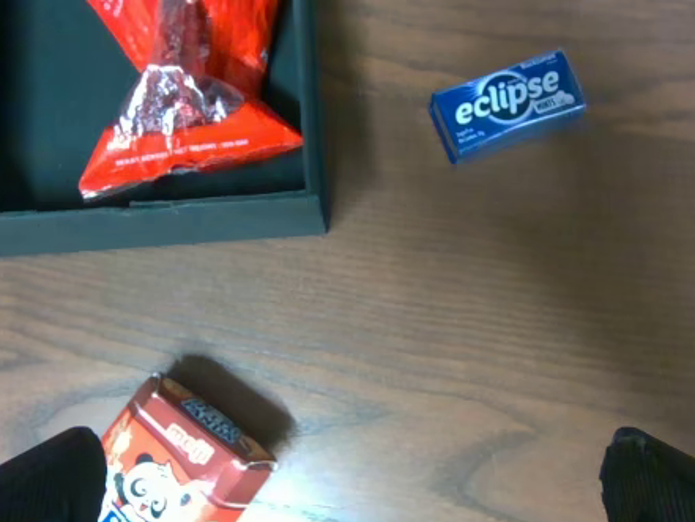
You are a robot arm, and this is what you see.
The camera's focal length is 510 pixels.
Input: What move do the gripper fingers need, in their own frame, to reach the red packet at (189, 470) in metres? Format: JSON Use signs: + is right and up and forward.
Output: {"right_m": -0.074, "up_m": -0.104, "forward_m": 0.103}
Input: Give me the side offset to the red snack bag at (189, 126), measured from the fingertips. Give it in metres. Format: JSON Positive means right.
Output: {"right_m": -0.078}
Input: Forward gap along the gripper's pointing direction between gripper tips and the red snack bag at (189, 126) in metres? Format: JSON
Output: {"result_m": 0.179}
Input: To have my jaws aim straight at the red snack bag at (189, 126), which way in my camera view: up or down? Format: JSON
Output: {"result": "up"}
